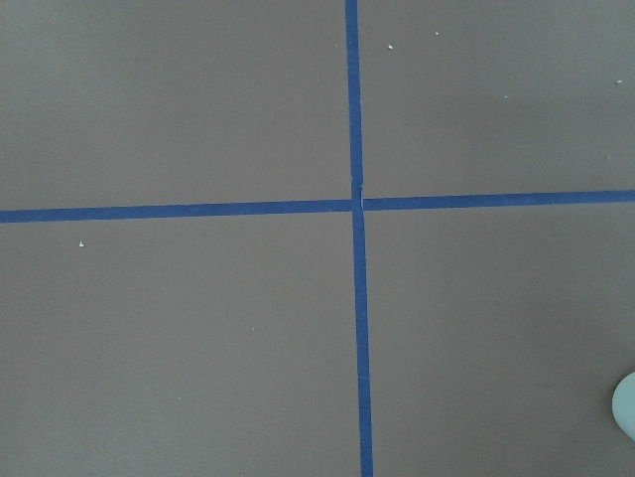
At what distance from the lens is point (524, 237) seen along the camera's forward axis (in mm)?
375

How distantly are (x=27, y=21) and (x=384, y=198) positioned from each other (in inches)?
12.66

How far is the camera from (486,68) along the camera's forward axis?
0.373m

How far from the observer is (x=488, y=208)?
374 millimetres

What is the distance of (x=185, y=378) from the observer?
37.3 centimetres

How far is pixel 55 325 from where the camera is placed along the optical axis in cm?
37.1

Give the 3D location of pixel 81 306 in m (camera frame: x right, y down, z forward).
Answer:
(-0.190, 0.053, 0.371)

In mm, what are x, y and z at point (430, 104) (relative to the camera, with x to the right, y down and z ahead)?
(91, -110, 373)

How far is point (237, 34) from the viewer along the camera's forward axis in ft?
1.215

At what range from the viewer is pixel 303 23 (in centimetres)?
37.1

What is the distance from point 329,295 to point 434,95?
0.182 metres

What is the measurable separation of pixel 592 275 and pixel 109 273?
392 millimetres

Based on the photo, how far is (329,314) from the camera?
373 millimetres

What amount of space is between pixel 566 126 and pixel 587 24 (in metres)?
0.085

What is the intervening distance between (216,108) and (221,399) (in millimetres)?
235

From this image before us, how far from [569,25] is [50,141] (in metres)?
0.430

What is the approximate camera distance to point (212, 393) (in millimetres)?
373

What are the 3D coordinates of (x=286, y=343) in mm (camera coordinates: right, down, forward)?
(-25, 83, 373)
